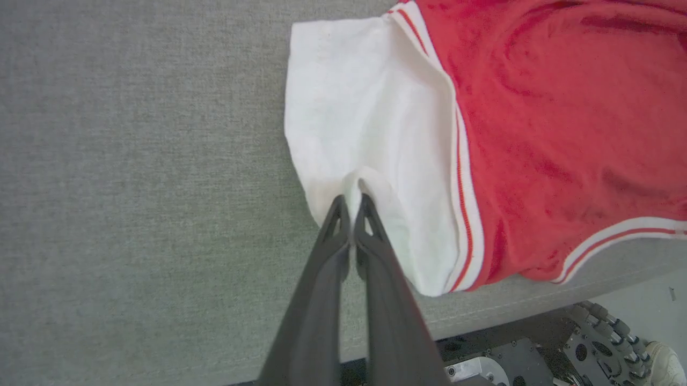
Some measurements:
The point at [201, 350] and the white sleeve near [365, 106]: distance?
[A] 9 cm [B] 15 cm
[B]
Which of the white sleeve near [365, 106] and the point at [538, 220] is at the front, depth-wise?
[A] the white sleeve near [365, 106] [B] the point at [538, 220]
[A]
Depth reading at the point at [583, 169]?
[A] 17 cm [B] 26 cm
[A]
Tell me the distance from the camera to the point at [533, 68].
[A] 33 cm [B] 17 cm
[B]
